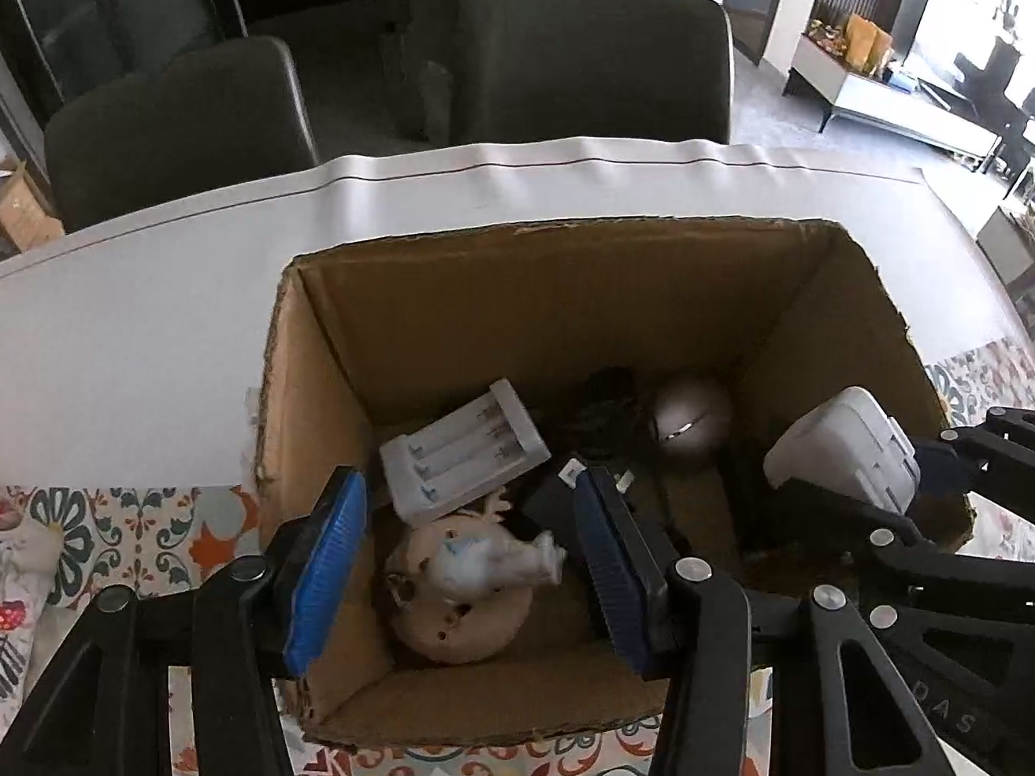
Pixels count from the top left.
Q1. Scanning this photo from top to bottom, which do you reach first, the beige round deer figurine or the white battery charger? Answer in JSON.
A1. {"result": "the white battery charger"}

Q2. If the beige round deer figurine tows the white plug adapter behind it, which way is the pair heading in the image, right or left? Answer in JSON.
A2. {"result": "left"}

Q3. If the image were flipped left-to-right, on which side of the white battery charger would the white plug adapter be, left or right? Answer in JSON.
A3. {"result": "left"}

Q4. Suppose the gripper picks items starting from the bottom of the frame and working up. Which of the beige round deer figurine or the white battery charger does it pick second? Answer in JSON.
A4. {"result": "the white battery charger"}

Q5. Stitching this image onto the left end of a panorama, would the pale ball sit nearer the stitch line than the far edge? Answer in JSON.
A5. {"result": "yes"}

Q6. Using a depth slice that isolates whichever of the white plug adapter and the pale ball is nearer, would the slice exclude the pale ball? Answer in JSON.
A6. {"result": "yes"}

